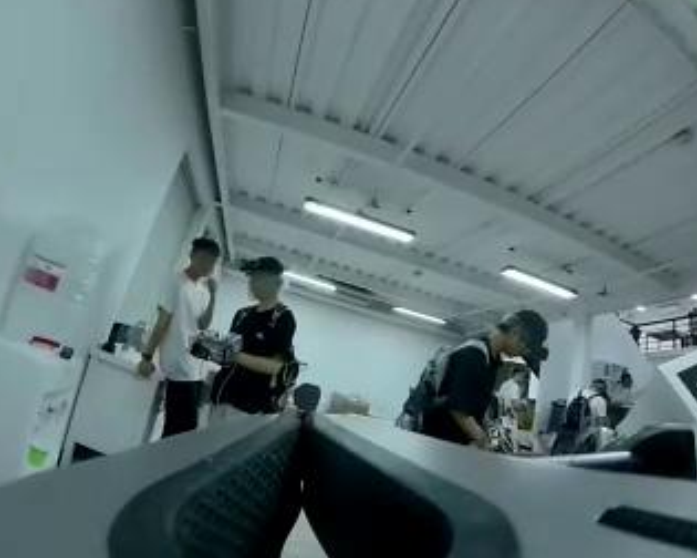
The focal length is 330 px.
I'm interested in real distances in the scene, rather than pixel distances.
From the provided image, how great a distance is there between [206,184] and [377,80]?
85.61 inches

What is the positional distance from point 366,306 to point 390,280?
520mm

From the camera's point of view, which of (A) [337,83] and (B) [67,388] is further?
(A) [337,83]

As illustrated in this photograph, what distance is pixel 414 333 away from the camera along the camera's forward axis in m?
5.198

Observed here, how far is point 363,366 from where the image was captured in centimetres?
487.8

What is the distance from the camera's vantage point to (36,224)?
3.098 feet

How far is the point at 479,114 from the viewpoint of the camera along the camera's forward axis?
209.5cm

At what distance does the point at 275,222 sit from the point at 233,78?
1966 millimetres

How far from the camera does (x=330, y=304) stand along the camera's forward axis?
4905mm

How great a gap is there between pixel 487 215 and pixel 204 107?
2878 millimetres

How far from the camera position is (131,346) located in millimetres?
2235

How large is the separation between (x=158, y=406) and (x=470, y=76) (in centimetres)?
282.5

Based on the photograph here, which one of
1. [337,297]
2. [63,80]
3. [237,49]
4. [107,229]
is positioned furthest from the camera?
[337,297]

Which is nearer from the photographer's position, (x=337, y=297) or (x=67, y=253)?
(x=67, y=253)

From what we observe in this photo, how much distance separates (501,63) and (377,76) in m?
0.757

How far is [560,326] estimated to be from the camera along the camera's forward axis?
5.259 metres

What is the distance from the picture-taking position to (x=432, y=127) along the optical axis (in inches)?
91.10

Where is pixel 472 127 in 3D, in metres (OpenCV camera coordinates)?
(0.906, -1.059, 2.228)

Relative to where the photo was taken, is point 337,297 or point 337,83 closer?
point 337,83

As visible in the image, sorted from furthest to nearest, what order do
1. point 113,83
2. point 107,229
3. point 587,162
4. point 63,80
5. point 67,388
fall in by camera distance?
point 587,162, point 107,229, point 113,83, point 67,388, point 63,80

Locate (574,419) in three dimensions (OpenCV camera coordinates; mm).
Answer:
(2770, 1714, 3685)

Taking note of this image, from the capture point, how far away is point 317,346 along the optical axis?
4739 millimetres

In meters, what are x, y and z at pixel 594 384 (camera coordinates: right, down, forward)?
(3.175, 1.366, 3.888)
